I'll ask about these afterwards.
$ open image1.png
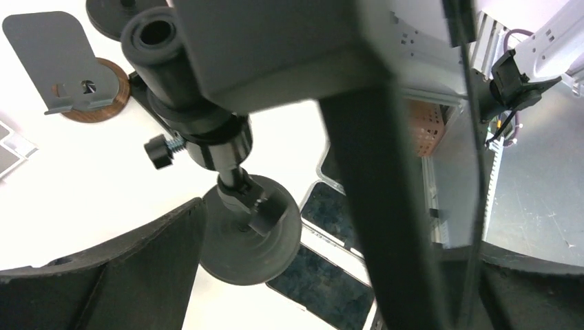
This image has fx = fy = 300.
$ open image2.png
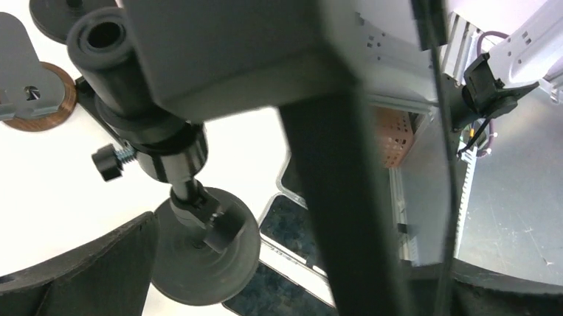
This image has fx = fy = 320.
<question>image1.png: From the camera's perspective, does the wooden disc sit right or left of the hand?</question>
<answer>left</answer>
